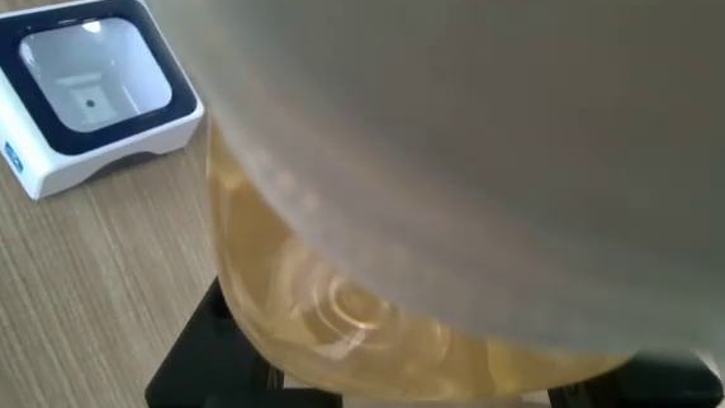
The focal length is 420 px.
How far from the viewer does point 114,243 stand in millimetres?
284

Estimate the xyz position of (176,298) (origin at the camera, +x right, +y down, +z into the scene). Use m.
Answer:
(-0.136, 0.069, 0.301)

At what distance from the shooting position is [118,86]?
25.4 centimetres

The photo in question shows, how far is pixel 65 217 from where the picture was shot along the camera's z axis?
26.9 cm

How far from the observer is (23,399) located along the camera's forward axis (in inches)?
9.30

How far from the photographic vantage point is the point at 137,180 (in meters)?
0.304

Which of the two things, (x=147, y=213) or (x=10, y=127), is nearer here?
(x=10, y=127)

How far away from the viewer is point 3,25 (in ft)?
0.743

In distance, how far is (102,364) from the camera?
0.863 feet

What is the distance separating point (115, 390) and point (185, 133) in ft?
0.588

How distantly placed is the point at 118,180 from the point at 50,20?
0.106m

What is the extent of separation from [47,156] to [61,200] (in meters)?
0.050

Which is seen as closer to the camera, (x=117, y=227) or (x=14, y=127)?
(x=14, y=127)

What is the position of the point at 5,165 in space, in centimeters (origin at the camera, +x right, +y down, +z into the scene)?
(-22.2, -2.4, 25.6)

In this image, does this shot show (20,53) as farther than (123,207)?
No

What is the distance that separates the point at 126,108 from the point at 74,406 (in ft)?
0.612

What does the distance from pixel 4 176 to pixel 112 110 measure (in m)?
0.080

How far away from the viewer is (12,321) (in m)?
0.241

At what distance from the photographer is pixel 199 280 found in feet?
1.033

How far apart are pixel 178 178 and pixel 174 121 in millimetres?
62

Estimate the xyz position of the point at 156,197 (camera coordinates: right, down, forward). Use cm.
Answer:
(-15.4, -0.5, 30.9)
